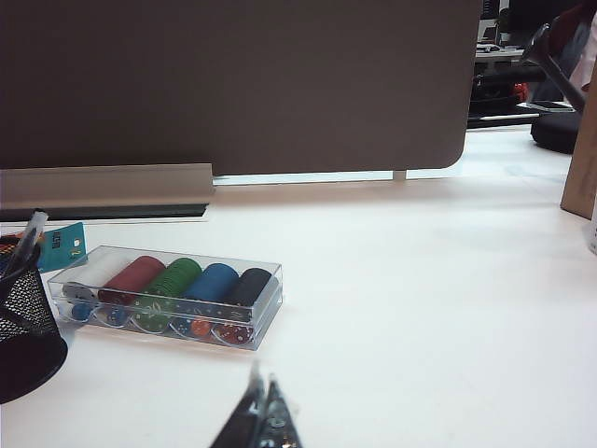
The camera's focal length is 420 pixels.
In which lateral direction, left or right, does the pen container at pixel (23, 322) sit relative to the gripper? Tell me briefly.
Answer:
Relative to the gripper, the pen container at pixel (23, 322) is on the left.
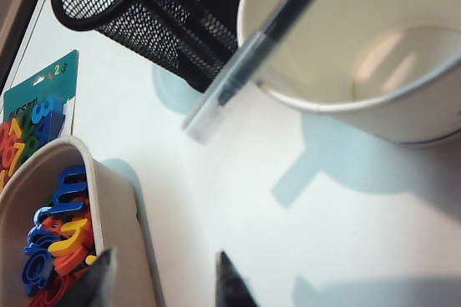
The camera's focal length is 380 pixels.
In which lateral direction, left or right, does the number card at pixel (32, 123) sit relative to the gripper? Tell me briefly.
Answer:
Relative to the gripper, the number card at pixel (32, 123) is on the left.
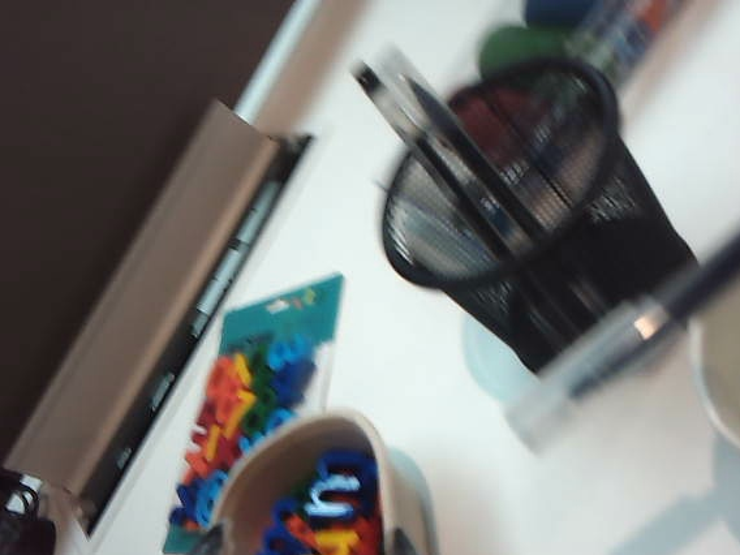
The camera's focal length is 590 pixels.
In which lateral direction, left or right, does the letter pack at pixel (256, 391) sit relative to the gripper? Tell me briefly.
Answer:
Relative to the gripper, the letter pack at pixel (256, 391) is on the left.
